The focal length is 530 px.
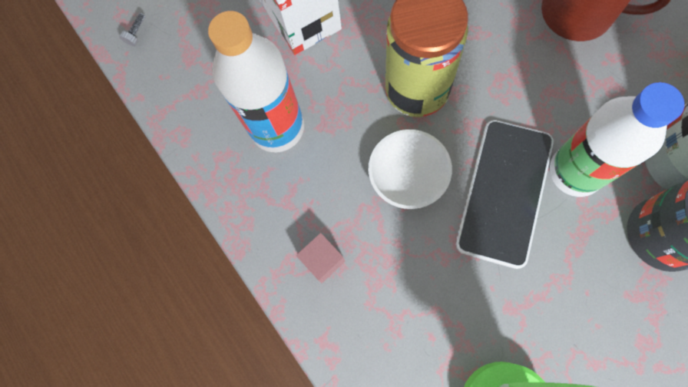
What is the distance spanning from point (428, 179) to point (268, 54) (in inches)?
8.34

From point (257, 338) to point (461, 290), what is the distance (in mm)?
877

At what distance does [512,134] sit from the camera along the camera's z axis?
54.6 cm

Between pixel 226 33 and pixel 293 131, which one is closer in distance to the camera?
pixel 226 33

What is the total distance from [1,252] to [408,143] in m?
1.291

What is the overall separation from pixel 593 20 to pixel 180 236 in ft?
3.629

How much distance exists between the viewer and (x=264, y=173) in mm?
561

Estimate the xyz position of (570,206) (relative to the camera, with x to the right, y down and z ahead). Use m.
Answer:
(0.226, 0.013, 0.533)

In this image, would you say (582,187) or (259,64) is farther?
(582,187)

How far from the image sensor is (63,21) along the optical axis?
1552 millimetres

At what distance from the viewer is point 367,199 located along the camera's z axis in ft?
1.796

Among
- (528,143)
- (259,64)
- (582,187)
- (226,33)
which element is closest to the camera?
(226,33)

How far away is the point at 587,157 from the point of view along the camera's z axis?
456 millimetres

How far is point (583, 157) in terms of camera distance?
462mm

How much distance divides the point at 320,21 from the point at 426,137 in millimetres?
167

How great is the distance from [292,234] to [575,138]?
11.12 inches

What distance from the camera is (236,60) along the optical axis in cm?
40.7

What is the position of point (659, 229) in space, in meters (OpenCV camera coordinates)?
(0.273, 0.031, 0.459)

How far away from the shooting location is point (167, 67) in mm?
600

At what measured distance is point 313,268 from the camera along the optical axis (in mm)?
501

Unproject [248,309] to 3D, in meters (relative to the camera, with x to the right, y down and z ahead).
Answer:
(-0.236, 0.285, 1.311)

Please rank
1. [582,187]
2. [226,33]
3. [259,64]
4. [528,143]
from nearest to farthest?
[226,33] → [259,64] → [582,187] → [528,143]
